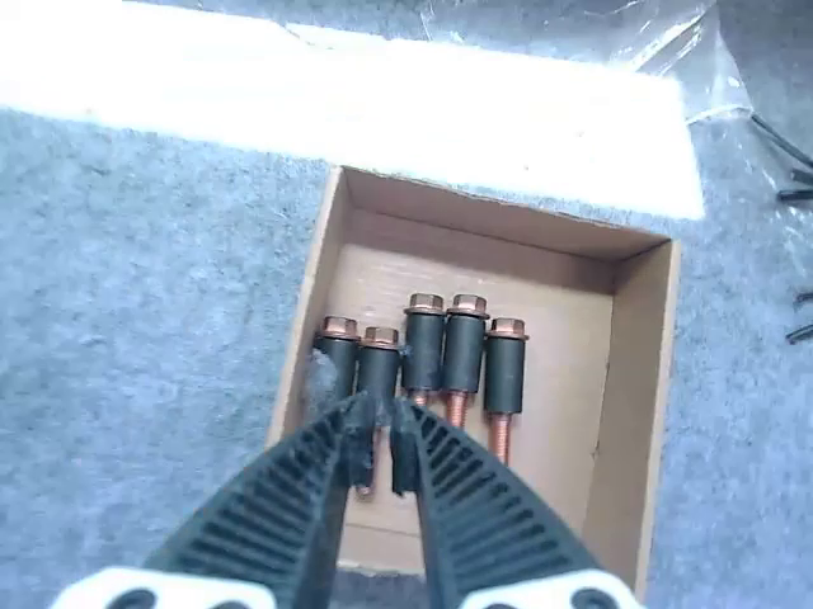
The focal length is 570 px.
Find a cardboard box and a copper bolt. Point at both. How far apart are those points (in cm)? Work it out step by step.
Cardboard box: pixel (591, 286), depth ≈ 28.4 cm
Copper bolt: pixel (466, 303), depth ≈ 25.9 cm
Gap across the image ≈ 6.4 cm
Depth gap = 28.4 − 25.9 = 2.5 cm
Distance = √(gap across the image² + depth gap²) = √(6.4² + 2.5²) = 6.9 cm
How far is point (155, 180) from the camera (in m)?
0.272
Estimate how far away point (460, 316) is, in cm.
25.9
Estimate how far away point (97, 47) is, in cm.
27.8
